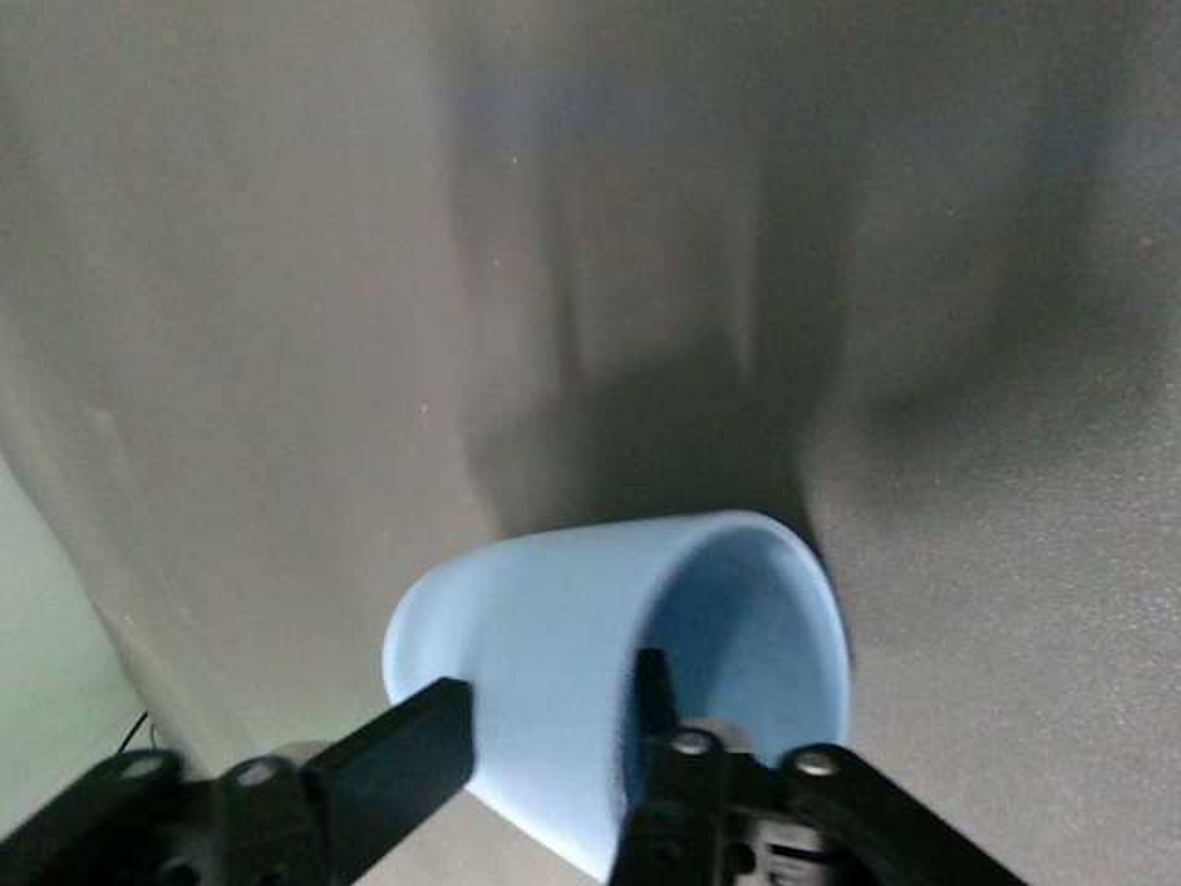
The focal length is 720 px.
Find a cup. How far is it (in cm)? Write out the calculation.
Position in the image: (539, 619)
Opposite edges: (476, 749), (812, 553)
Apparent size = sqrt((812 - 476)^2 + (749 - 553)^2) = 389 px
True size ≈ 8.3 cm
Distance = focal length * true size / apparent size = 720 * 8.3 / 389 = 15.4 cm
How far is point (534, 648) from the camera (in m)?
0.137
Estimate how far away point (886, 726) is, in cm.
17.5
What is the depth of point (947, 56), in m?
0.110
